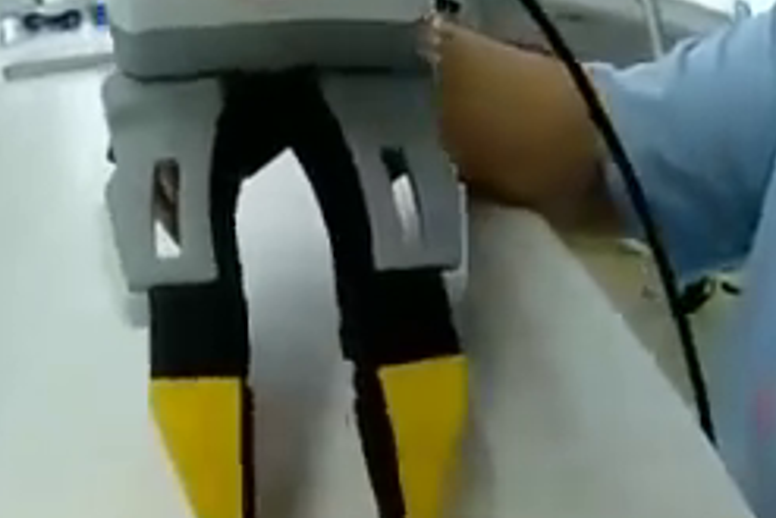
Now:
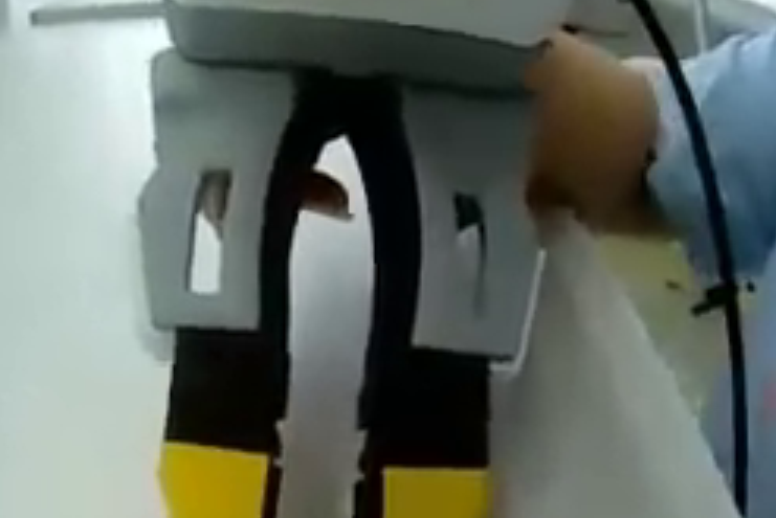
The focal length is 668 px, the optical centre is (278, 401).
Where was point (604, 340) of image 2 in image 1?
[572, 328]
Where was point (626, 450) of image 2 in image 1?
[600, 424]
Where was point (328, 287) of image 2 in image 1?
[302, 298]
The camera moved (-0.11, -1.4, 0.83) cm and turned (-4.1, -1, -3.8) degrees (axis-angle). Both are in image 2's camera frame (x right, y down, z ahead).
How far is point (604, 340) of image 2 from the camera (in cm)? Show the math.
In image 1: (572, 328)
Lens distortion: too large to triangulate
Depth by eye ≈ 21.7 cm
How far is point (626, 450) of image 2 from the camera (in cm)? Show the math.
In image 1: (600, 424)
Lens distortion: too large to triangulate
Depth by eye ≈ 17.7 cm
